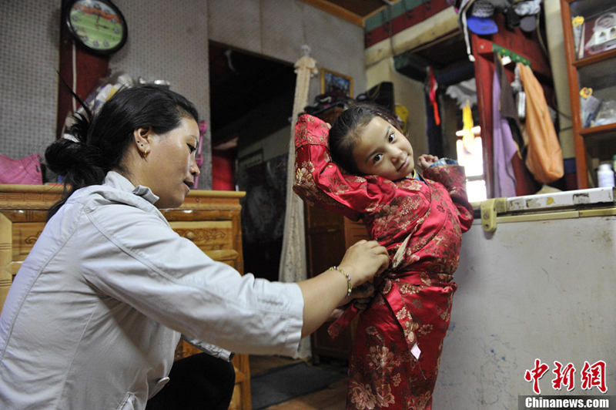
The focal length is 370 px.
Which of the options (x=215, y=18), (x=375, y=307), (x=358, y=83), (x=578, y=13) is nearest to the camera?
(x=375, y=307)

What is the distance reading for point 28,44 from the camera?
2.04 meters

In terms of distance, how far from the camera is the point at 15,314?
705mm

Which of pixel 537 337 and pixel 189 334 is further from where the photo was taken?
pixel 537 337

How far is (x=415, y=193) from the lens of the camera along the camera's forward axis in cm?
111

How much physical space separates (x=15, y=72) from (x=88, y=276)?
1989 mm

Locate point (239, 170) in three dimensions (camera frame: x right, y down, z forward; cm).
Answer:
(-96, -48, 509)

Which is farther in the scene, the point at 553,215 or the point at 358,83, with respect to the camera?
the point at 358,83

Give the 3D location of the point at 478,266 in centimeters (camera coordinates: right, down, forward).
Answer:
(66, 24, 141)

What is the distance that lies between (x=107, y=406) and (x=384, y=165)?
0.90 metres

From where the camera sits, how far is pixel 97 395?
71 centimetres

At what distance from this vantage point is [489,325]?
1.37 meters

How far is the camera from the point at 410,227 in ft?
3.52

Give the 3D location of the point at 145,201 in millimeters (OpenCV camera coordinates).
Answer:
(-341, -7, 768)

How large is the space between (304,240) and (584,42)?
7.89ft

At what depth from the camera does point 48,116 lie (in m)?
2.07

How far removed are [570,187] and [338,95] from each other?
1793 mm

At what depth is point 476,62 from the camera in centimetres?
256

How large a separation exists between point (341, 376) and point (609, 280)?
6.34 feet

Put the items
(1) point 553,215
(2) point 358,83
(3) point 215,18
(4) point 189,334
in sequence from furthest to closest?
(2) point 358,83 > (3) point 215,18 > (1) point 553,215 > (4) point 189,334

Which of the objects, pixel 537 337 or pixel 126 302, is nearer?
pixel 126 302

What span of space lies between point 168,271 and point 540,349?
1.28 meters

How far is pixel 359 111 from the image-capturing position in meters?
1.11
